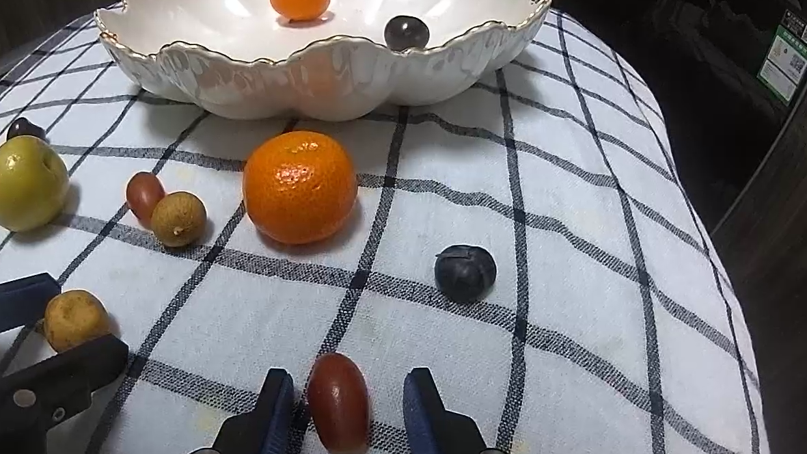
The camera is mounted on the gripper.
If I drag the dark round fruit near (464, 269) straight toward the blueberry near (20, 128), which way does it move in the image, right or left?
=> left
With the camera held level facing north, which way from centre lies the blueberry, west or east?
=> west
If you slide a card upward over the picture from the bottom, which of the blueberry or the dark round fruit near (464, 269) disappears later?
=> the blueberry
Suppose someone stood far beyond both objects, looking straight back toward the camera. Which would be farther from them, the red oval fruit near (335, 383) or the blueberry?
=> the red oval fruit
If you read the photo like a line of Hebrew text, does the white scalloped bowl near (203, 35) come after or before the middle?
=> after
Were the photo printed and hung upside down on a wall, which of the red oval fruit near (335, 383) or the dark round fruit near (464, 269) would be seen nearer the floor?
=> the dark round fruit
